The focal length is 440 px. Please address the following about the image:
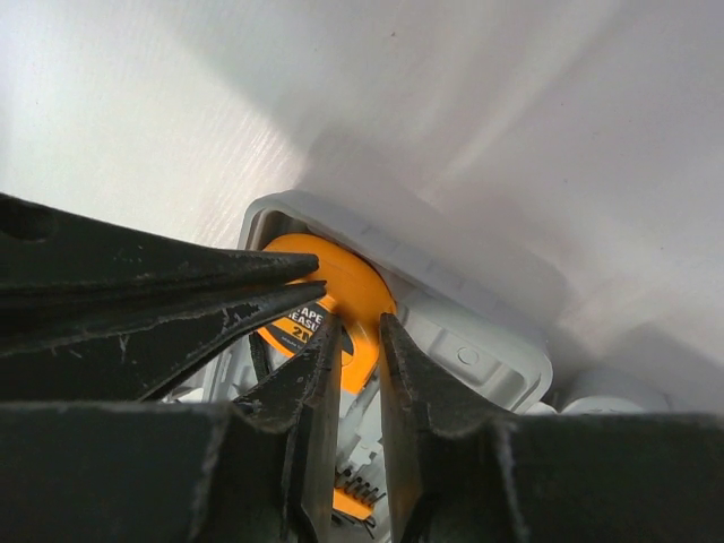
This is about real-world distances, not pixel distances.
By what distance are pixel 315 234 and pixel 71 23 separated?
0.137 meters

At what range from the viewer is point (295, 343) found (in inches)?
6.58

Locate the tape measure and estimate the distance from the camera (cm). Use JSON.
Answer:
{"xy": [345, 296], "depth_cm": 14.6}

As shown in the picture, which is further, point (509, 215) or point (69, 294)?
point (509, 215)

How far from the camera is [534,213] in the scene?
0.142 m

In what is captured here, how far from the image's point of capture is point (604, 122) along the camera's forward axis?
123 mm

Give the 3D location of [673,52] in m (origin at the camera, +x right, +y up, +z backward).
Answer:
(0.078, 0.055, -0.111)

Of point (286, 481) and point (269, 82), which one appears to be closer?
point (286, 481)

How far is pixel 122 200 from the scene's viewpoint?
0.216 meters

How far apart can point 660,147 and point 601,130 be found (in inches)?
0.63

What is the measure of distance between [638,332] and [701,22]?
90mm

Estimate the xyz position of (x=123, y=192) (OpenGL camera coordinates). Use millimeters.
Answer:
(-118, 38, -213)

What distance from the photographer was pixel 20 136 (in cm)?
22.5

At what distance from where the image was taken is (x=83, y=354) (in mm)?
74

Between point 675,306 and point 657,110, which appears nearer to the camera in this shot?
point 657,110

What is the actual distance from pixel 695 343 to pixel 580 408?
42 millimetres

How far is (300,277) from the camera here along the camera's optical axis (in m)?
0.131

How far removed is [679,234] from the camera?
128 mm
